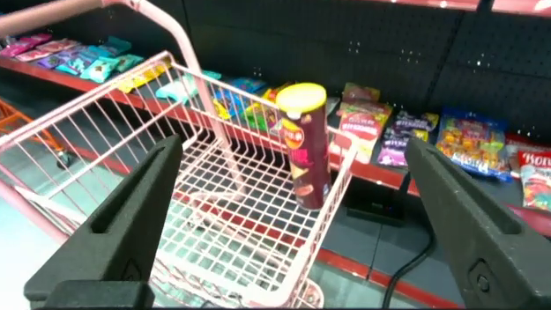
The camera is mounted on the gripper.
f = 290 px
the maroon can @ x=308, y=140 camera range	40.5 centimetres.
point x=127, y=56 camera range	119.2 centimetres.
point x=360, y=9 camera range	78.9 centimetres.
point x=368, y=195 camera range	108.8 centimetres.
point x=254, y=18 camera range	94.1 centimetres.
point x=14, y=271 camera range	113.6 centimetres.
